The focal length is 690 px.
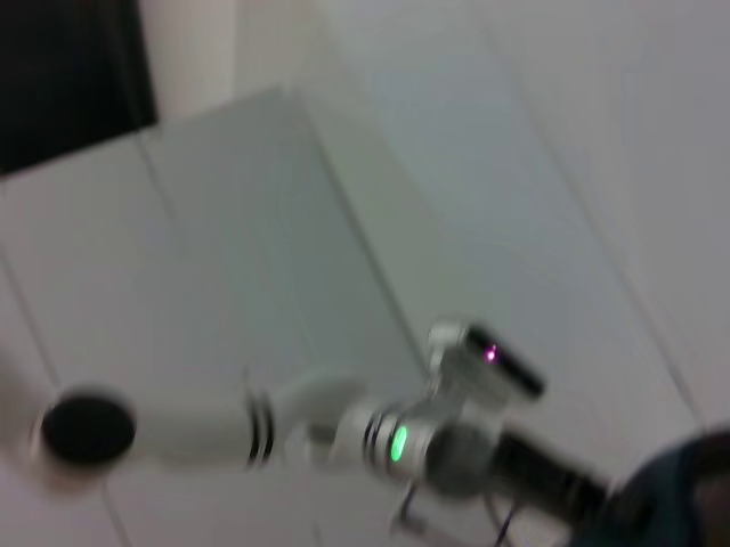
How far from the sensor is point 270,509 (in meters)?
1.335

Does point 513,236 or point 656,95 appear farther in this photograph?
point 513,236

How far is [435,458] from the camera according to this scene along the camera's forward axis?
0.447m

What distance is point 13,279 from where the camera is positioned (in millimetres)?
1346

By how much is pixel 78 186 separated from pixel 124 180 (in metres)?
0.090

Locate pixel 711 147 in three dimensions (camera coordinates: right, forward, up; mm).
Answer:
(289, 596, 110)

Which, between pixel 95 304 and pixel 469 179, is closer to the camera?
pixel 469 179

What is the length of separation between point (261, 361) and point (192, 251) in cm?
26.7

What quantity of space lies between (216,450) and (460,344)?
0.204m

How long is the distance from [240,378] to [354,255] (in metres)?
0.342

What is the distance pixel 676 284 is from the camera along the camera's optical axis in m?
0.700

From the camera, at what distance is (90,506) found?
1.281 meters

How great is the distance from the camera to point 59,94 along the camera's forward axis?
3280 millimetres

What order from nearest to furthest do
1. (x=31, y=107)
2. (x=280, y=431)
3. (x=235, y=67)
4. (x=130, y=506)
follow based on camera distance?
(x=280, y=431), (x=130, y=506), (x=235, y=67), (x=31, y=107)

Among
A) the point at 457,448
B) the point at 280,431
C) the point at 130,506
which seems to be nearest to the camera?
the point at 457,448

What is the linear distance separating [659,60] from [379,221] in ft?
2.586

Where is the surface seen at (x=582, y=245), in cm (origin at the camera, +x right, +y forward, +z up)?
(24.4, 80.8, 3.5)

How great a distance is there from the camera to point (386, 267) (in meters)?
1.414

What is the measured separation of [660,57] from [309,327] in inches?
36.96

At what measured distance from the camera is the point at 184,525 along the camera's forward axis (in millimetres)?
1303

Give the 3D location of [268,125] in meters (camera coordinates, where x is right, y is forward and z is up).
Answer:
(-0.224, 1.491, 0.323)

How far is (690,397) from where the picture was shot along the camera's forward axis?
75.4 cm

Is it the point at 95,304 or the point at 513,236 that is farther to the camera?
the point at 95,304
